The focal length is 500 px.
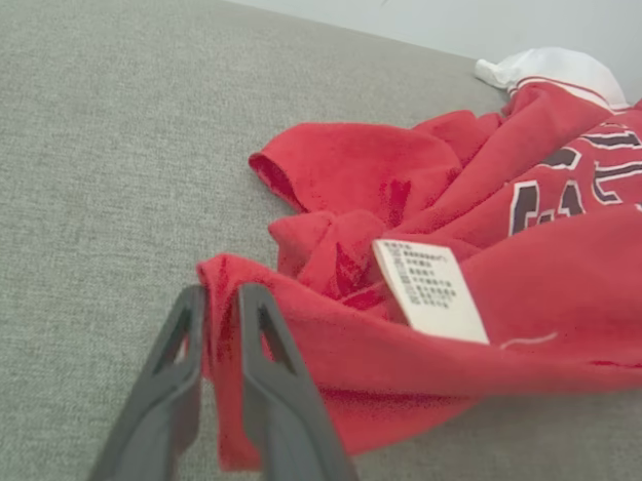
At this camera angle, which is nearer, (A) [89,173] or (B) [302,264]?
(B) [302,264]

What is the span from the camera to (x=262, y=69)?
304 mm

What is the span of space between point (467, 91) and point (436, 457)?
0.964 feet

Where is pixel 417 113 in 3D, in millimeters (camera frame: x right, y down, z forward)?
(56, -77, 324)

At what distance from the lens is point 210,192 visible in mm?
206

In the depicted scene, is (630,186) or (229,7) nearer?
(630,186)

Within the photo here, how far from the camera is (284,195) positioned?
0.215 metres

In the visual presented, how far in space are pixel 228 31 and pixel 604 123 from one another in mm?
244

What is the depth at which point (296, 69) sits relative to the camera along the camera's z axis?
0.319 metres

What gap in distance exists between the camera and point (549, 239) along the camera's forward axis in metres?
0.203

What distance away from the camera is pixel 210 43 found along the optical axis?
31.1 centimetres

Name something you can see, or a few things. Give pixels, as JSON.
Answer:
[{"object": "white care label", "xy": [430, 292]}]

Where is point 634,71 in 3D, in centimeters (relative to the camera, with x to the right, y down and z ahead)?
(41.5, -22.6, 77.2)

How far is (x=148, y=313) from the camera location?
6.22 inches

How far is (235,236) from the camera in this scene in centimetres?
19.4

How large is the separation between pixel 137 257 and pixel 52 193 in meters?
0.044

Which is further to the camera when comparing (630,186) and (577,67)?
(577,67)

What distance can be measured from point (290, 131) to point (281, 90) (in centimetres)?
7.5
